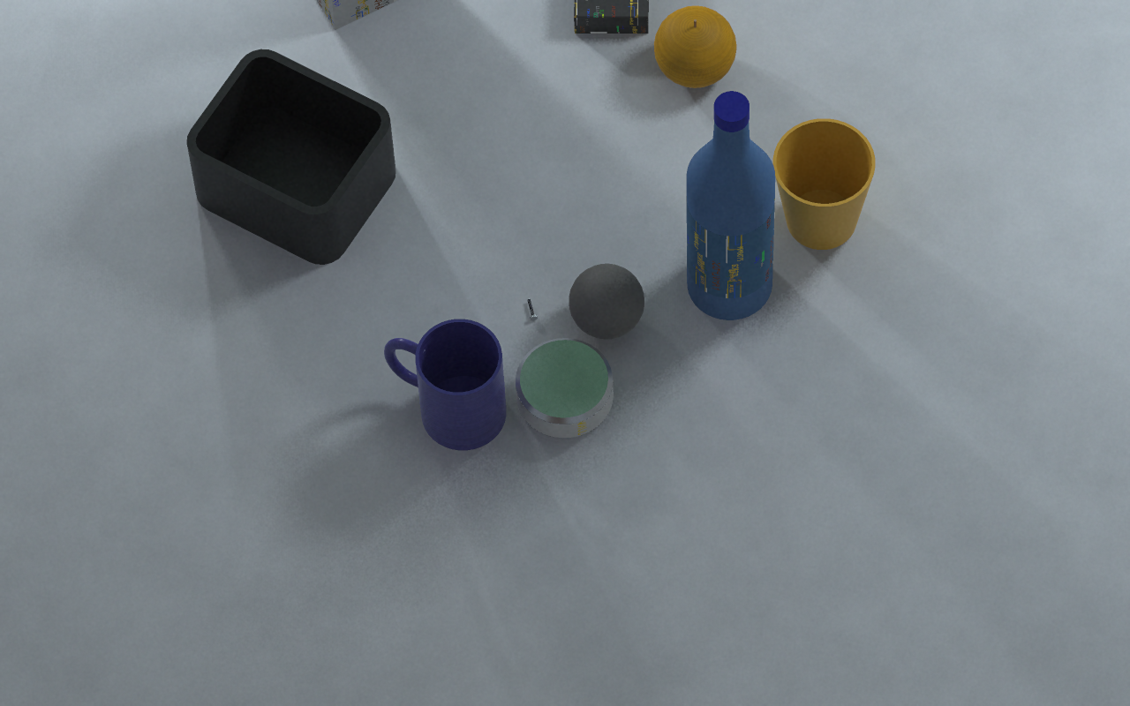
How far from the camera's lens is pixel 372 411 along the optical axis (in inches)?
166.47

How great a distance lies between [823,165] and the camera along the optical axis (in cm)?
429.1

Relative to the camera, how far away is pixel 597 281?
13.811ft

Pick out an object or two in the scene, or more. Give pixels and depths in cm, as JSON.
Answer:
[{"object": "can", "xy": [564, 387], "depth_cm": 419.5}, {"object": "ball", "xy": [606, 301], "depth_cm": 420.3}]

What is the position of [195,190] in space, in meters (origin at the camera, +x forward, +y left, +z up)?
(4.323, 0.331, 0.146)

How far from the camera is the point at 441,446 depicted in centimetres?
421.0

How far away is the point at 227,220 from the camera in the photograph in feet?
14.185

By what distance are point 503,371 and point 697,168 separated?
0.282 m

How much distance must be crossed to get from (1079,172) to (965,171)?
102mm

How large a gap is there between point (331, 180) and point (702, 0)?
1.263ft

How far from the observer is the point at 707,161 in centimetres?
408.0

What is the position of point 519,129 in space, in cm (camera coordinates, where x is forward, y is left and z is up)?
(436.2, 4.1, 20.2)

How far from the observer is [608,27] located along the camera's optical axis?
439.8 cm

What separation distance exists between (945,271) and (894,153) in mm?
128

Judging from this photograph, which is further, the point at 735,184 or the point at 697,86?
the point at 697,86

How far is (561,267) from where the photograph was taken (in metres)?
4.292
